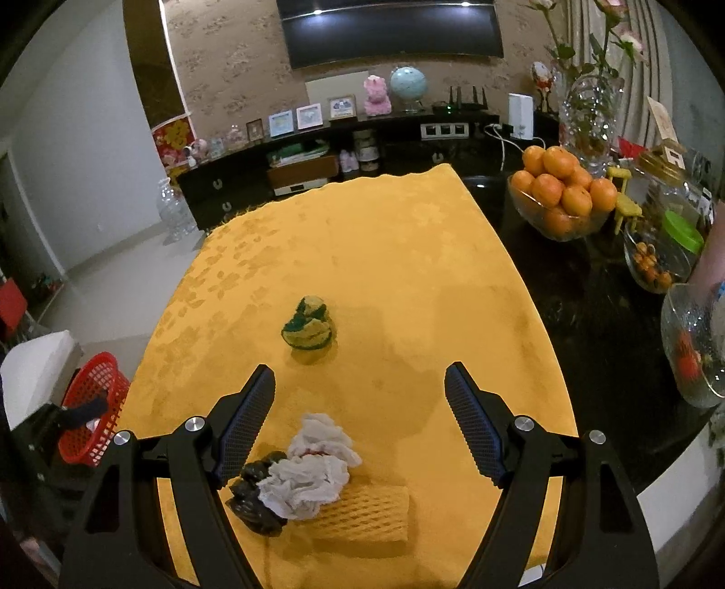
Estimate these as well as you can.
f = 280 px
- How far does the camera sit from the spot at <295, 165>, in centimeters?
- roughly 127.0 cm
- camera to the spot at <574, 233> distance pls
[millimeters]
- roughly 309 mm
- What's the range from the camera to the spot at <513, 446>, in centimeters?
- roughly 6.5 cm
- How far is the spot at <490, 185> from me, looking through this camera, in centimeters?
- roughly 53.5 cm
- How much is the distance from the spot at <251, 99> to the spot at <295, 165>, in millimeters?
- roughly 641 mm
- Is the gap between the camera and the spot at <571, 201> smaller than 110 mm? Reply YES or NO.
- NO
